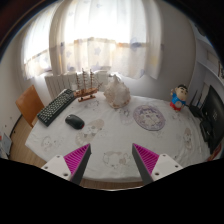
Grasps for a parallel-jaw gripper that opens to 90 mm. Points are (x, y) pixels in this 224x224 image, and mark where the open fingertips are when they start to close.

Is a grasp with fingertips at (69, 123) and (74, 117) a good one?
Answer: No

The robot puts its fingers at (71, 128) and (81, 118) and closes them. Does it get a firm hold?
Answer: Yes

